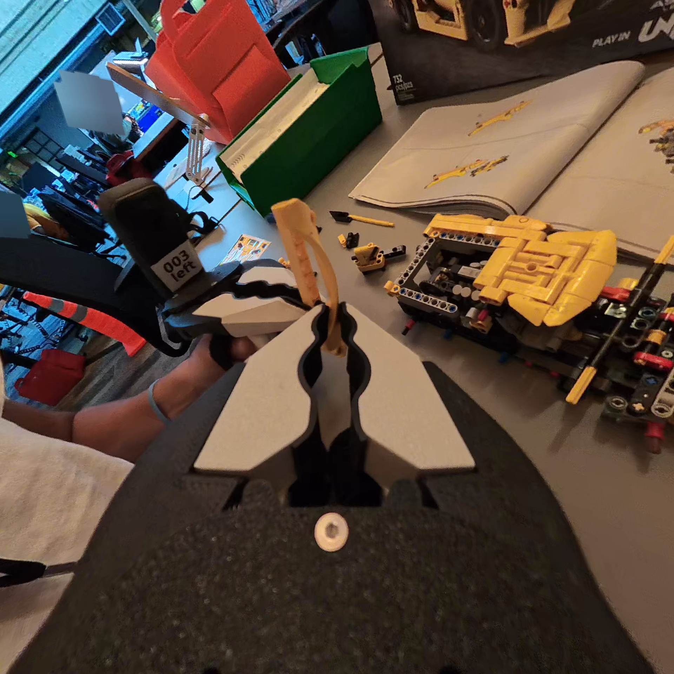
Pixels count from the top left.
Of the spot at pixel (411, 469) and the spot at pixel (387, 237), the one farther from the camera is the spot at pixel (387, 237).
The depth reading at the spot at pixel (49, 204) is 315.5 cm.
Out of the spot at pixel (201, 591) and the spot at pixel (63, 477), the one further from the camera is the spot at pixel (63, 477).
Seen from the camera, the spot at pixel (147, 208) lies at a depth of 20.8 cm.
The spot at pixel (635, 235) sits 20.8 cm from the camera.
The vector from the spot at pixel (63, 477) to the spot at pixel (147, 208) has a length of 20.9 cm.
